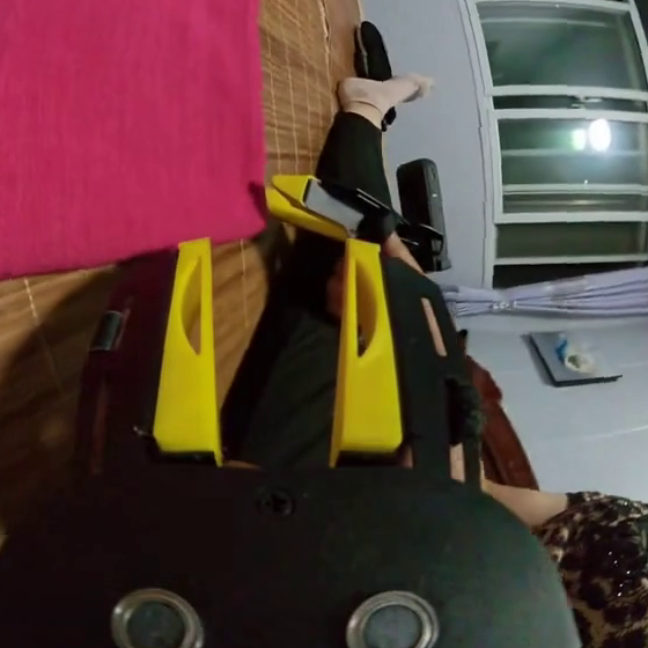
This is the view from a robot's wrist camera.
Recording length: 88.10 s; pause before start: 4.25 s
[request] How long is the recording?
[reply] 88.10 s
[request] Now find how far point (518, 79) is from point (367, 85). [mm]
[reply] About 2167 mm.
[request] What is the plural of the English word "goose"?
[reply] The plural of "goose" is "geese".
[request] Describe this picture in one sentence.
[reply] A black gripper with yellow jaws is held over a brown woven mat with a bright pink cloth on it, in a room with a window and a person's leg in view.
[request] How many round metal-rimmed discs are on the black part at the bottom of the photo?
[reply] There are two round metal-rimmed discs.
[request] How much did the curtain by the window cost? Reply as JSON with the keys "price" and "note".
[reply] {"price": null, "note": "The photo does not show what the curtain cost."}
